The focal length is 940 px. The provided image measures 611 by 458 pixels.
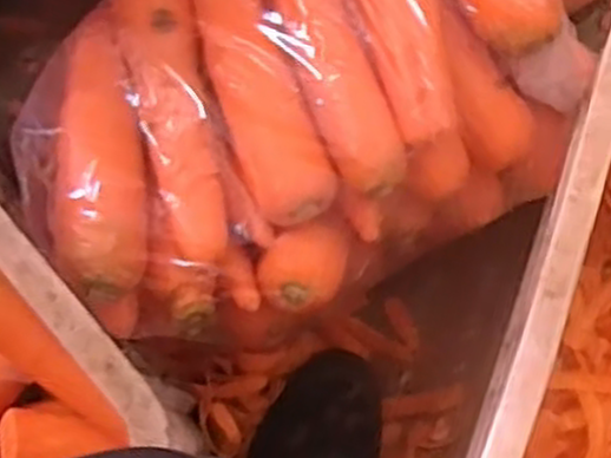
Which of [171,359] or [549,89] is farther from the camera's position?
[171,359]

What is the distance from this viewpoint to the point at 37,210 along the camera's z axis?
1.766 feet

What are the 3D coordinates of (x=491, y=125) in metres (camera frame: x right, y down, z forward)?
(0.112, -0.062, 0.563)

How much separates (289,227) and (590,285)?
0.859 feet

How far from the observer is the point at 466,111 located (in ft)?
1.811

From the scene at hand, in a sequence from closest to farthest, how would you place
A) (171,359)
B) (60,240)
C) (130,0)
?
(60,240) < (130,0) < (171,359)

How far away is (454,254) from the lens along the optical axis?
2.366ft

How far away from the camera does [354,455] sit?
65.8 cm

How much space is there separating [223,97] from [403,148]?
0.355 ft

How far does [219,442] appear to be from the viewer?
67.0cm

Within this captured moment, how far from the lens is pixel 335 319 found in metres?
0.698

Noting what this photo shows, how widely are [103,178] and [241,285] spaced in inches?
4.04

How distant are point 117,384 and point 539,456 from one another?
0.334 meters

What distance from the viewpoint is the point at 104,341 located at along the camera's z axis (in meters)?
0.462

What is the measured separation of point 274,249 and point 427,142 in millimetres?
110

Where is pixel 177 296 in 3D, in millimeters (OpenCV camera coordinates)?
(-72, 38, 534)

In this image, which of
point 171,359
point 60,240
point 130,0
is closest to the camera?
point 60,240

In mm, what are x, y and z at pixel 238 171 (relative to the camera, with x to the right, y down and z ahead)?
(-38, -33, 541)

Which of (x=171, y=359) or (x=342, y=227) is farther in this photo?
(x=171, y=359)

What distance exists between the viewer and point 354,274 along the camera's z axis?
0.678 m

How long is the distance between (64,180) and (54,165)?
0.48 inches

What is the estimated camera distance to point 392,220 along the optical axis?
22.25 inches
